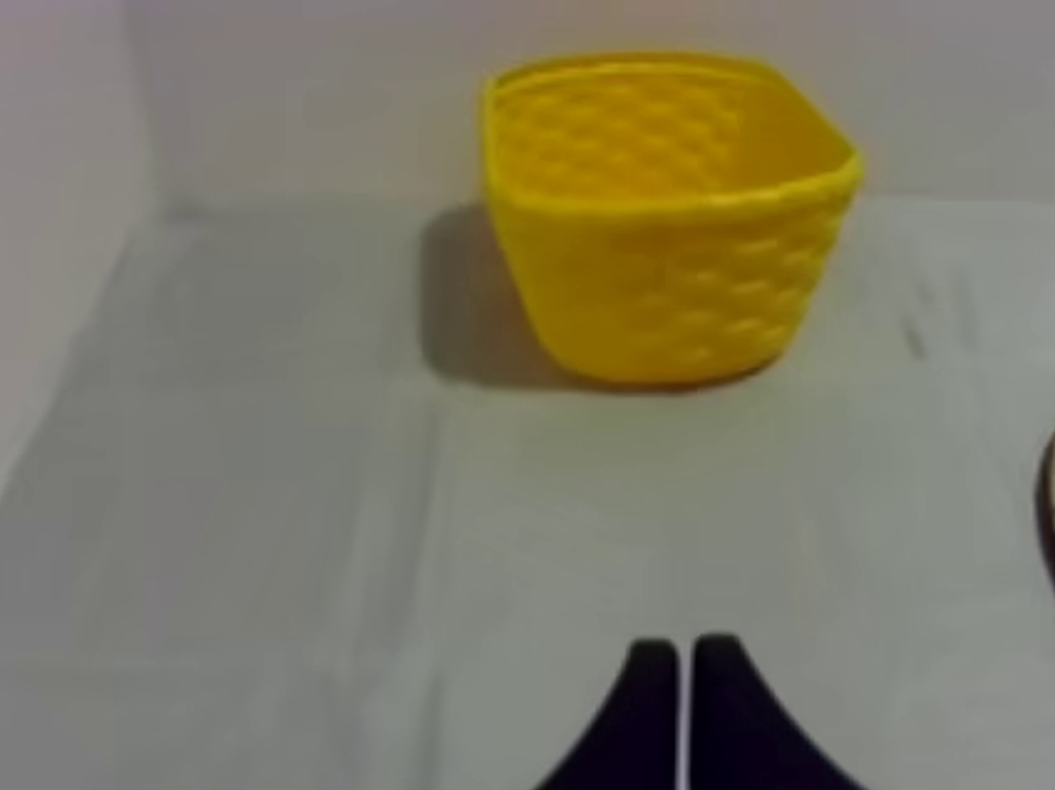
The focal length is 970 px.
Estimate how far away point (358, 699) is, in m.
0.36
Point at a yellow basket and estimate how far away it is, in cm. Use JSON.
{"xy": [673, 172], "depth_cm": 63.5}
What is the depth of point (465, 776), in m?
0.33
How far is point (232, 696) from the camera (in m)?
0.36
